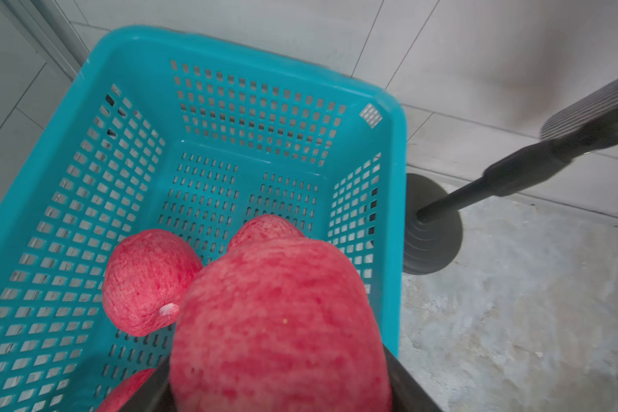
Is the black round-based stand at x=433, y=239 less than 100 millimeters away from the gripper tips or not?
no

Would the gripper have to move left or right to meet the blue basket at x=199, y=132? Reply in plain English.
With the gripper as reference, the blue basket at x=199, y=132 sits to the left.

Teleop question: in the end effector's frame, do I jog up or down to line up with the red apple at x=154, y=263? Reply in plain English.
In the gripper's own frame, the vertical direction toward the red apple at x=154, y=263 is down.

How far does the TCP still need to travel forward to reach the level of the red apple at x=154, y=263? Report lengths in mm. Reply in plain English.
The along-axis distance from the fingertips to the red apple at x=154, y=263 works out to 80 millimeters.

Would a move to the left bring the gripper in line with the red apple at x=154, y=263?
yes

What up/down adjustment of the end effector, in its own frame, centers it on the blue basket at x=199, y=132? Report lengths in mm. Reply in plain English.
The TCP, moving up or down in the tool frame to center on the blue basket at x=199, y=132, needs to go 35 millimeters up.

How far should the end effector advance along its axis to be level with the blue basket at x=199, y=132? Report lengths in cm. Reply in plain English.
The gripper's remaining advance to be level with the blue basket at x=199, y=132 is 21.5 centimeters.

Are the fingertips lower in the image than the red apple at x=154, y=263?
Yes.

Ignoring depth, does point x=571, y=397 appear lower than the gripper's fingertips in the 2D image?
Yes.

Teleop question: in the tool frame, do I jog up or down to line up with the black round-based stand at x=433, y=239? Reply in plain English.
In gripper coordinates, pointing straight at the black round-based stand at x=433, y=239 requires the gripper to move down.

